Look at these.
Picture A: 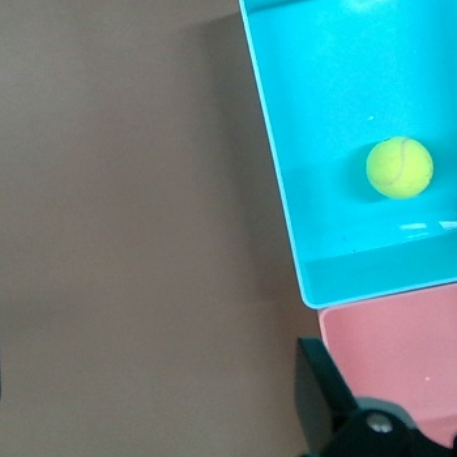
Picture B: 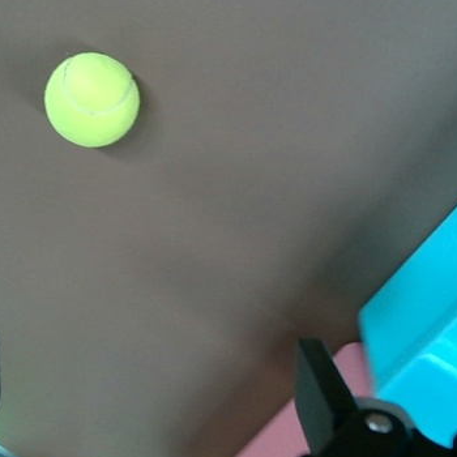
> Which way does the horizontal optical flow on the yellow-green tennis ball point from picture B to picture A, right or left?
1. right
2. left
1
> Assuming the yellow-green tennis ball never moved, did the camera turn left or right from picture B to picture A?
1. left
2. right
1
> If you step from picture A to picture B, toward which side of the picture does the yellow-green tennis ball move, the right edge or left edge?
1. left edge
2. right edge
1
